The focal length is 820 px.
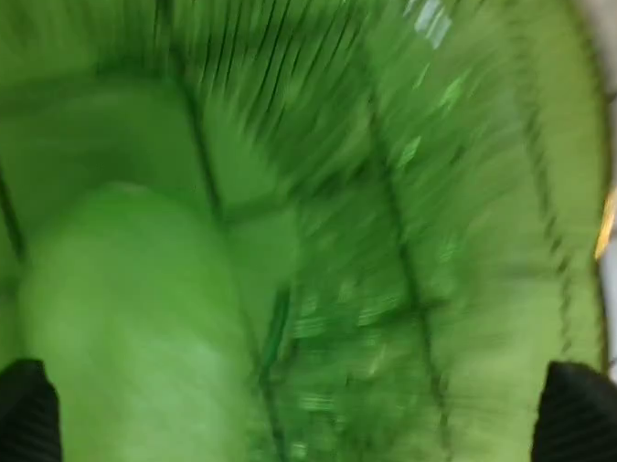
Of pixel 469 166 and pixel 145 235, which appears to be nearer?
pixel 145 235

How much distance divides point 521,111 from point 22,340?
0.463ft

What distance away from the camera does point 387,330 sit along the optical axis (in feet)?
0.718

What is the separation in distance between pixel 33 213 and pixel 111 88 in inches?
1.30

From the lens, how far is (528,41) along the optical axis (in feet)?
0.738

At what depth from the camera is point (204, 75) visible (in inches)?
7.58

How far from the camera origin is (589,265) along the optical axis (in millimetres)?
243

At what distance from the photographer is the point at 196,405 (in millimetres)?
199

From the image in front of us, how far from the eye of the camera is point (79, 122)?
18.3 centimetres

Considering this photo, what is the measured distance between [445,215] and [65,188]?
9.7 centimetres

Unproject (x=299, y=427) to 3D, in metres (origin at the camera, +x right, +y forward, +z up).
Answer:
(-0.002, 0.213, -0.051)

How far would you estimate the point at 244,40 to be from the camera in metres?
0.195

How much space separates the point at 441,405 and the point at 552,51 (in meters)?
0.101

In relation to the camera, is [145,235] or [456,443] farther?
[456,443]

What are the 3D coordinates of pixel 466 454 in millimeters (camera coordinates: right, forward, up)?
(43, 228, -61)

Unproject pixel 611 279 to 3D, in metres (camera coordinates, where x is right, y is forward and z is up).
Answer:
(0.089, 0.248, -0.014)

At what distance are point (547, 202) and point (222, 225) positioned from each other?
0.094m

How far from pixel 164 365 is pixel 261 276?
0.106 feet

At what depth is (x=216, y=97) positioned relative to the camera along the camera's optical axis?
7.66 inches

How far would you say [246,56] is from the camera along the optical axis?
196 mm

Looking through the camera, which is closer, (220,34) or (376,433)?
(220,34)
